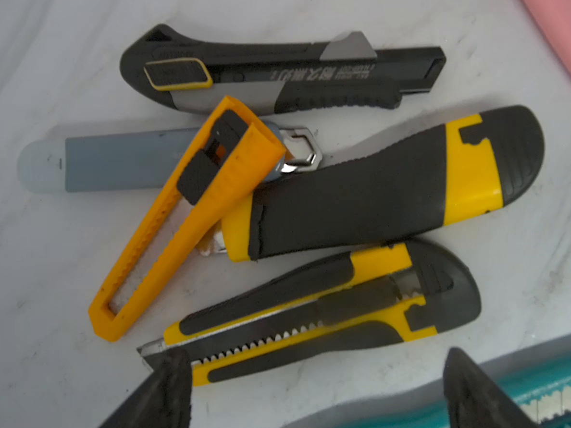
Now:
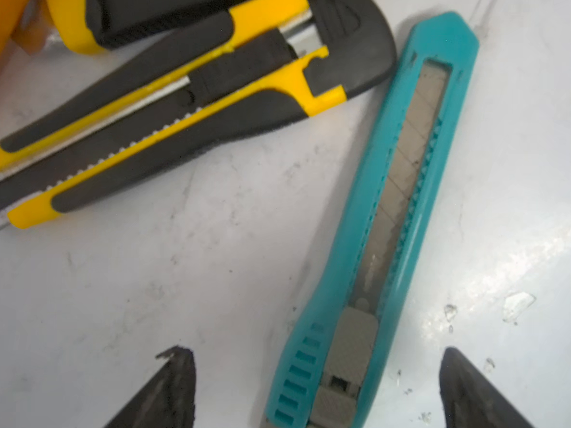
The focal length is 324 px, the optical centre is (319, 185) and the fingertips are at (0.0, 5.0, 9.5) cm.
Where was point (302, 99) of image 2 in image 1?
[401, 331]
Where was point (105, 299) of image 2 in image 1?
out of view
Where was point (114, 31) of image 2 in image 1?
[265, 254]
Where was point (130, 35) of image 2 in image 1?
[275, 254]
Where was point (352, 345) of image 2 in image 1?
out of view
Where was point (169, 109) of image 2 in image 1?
[300, 321]
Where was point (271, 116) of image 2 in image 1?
[375, 339]
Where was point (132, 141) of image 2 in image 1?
[269, 338]
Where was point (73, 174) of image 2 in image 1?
[224, 354]
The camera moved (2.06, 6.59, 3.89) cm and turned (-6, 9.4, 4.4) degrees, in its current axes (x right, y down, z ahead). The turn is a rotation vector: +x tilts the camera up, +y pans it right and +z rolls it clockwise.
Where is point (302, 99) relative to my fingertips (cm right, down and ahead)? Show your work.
Same point in image 1: (401, 331)
Lens distortion: small, but non-square pixels can throw off triangulation
Estimated depth ≈ 10.4 cm
Right of the camera ≈ -0.6 cm
Down from the camera ≈ -2.6 cm
Offset = (right, down, depth) - fingertips = (-0.6, -2.6, 10.4) - (0.0, 5.0, 9.5) = (-0.6, -7.6, 0.9) cm
Is that point where the fingertips would close? no
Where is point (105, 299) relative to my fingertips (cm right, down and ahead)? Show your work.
Same point in image 1: out of view, so can't triangulate
Estimated depth ≈ 12.2 cm
Right of the camera ≈ -8.1 cm
Down from the camera ≈ 4.0 cm
Offset = (right, down, depth) - fingertips = (-8.1, 4.0, 12.2) - (0.0, 5.0, 9.5) = (-8.1, -1.0, 2.7) cm
Is that point where the fingertips would close? no
